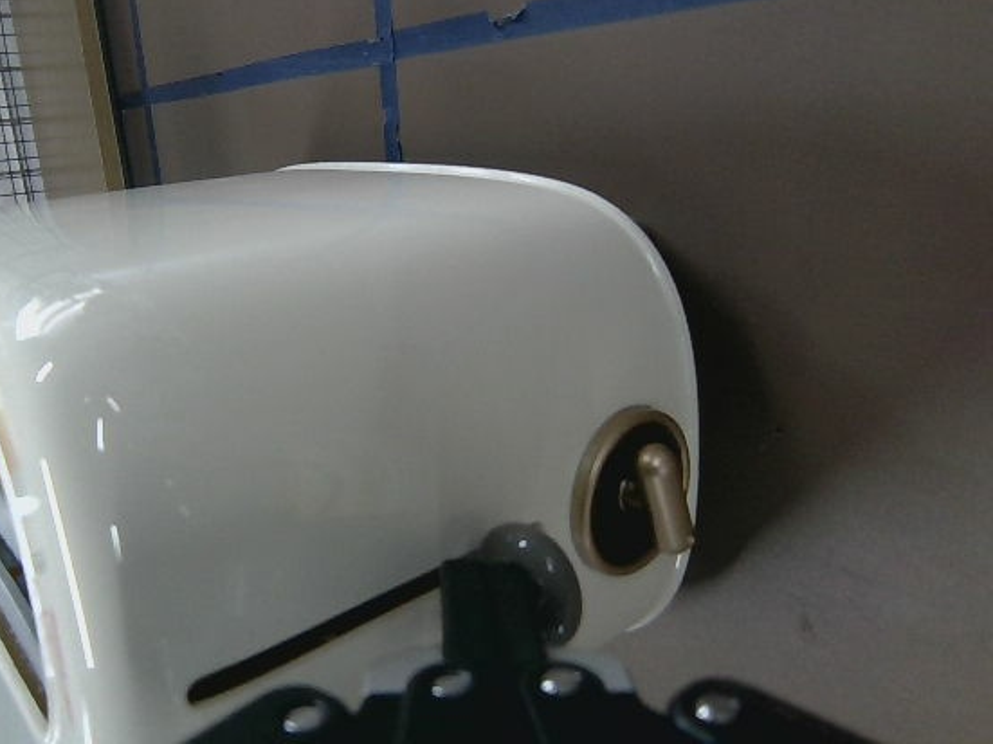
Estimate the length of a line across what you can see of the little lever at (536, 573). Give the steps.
True span ~ 2.4 cm
Endpoints: (497, 527), (578, 624)
Span in pixels = sqrt((578 - 497)**2 + (624 - 527)**2) = 126 px
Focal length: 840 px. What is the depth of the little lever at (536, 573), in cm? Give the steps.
Distance from the camera = focal length * true span / span in pixels = 840 * 2.4 / 126 = 16.0 cm
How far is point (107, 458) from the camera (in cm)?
13.7
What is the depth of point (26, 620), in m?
0.220
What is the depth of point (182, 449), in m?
0.140
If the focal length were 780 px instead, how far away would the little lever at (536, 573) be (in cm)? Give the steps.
Distance from the camera = focal length * true span / span in pixels = 780 * 2.4 / 126 = 14.9 cm
